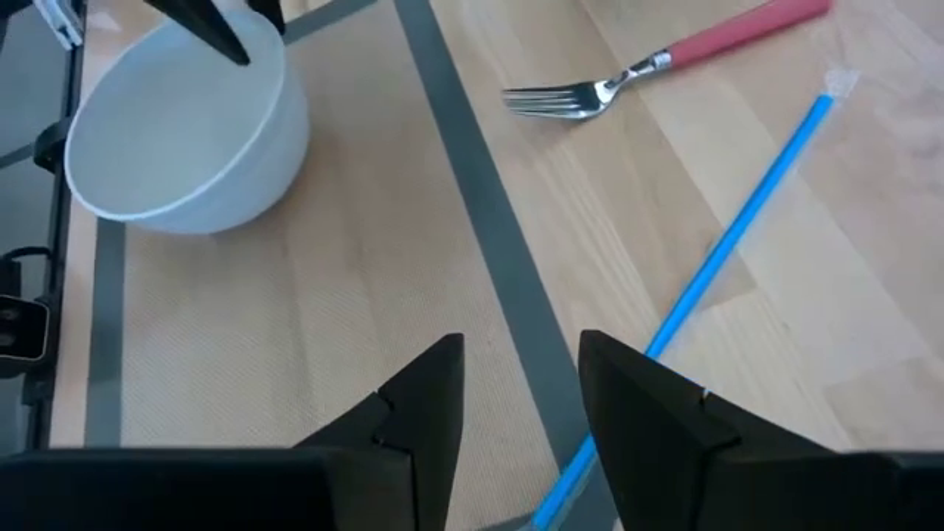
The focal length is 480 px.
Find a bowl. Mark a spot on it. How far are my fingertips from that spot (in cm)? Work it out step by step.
Where the fingertips would meet: at (519, 350), depth: about 10.9 cm
Bowl: at (186, 126), depth: about 34.3 cm
Ahead = object depth - fingertip depth = 34.3 - 10.9 = 23.4 cm
Right of the fingertips: about -21.7 cm
Down from the fingertips: about -12.1 cm
Total distance = sqrt(ahead^2 + right^2 + down^2) = sqrt(23.4^2 + (-21.7)^2 + (-12.1)^2) = 34.1 cm
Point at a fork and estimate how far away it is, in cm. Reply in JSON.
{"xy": [665, 59], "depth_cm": 27.5}
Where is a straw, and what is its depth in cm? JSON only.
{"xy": [720, 257], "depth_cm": 23.5}
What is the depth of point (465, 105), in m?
0.314
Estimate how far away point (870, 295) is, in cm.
21.4
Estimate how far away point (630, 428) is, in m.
0.079
